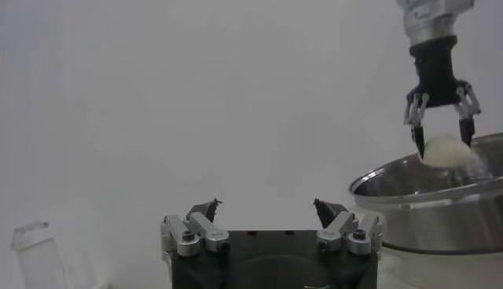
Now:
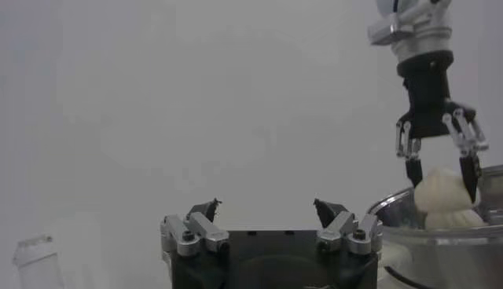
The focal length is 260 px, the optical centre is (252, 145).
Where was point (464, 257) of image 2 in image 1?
[443, 217]
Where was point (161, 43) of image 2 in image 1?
[149, 26]
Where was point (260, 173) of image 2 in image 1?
[253, 155]
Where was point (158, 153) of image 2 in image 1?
[151, 138]
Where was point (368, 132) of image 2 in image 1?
[357, 112]
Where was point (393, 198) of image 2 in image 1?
[380, 172]
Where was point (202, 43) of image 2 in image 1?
[191, 26]
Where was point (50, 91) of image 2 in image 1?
[37, 77]
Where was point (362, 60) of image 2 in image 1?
[350, 41]
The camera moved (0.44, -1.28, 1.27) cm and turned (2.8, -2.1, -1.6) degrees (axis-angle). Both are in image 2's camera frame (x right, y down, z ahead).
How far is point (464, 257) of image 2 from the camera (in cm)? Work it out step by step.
Same point in image 1: (443, 217)
Lens distortion: small
Without the rotation = (443, 217) rotated by (-2.8, 2.1, 1.6) degrees = (459, 239)
Shift in y = 239 − 257 = -18 px
Pixels from centre = 239 − 145 = 94 px
Depth = (focal length × move down − pixels from centre × move ahead) / shift = (260 × (-1.28) − 94 × 1.27) / (-18) = (-332.8 − 119.38) / (-18) = -452.18 / (-18) = 25.1 cm
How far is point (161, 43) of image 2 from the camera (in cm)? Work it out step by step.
Same point in image 1: (149, 26)
Lens distortion: small
Without the rotation = (149, 26) rotated by (-2.8, 2.1, 1.6) degrees = (165, 40)
Shift in x = 165 − 161 = 4 px, too small to triangulate
Depth by eye ≈ 63.7 cm
